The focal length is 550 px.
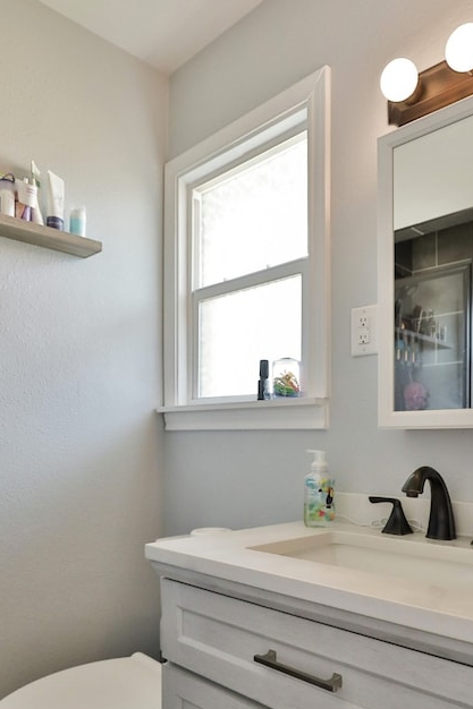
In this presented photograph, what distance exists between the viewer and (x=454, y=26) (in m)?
1.36

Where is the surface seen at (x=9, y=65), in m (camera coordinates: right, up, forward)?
(-0.71, 0.89, 1.86)

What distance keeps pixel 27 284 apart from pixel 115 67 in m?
0.90

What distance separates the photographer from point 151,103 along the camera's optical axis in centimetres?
224

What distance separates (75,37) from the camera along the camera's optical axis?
80.2 inches

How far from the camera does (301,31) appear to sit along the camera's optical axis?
1773 mm

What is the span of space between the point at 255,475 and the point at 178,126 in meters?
1.37

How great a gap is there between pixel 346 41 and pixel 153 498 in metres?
1.59

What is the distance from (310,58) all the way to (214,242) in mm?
684

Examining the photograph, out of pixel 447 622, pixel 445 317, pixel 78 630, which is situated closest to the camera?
pixel 447 622

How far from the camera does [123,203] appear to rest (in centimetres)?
210

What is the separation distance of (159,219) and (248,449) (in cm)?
100

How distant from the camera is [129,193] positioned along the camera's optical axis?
213 cm

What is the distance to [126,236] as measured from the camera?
210cm

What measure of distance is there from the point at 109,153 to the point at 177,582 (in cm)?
159

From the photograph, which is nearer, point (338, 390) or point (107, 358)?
point (338, 390)

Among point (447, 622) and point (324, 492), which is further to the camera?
point (324, 492)

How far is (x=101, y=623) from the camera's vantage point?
1832mm

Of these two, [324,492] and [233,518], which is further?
[233,518]

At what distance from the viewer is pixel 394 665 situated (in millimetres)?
694

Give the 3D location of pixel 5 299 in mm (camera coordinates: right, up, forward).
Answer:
(-713, 161, 1757)

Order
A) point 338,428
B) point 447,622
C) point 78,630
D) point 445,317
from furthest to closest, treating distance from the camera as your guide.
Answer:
point 78,630, point 338,428, point 445,317, point 447,622

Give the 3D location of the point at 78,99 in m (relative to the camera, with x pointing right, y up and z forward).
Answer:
(-0.54, 0.86, 2.02)
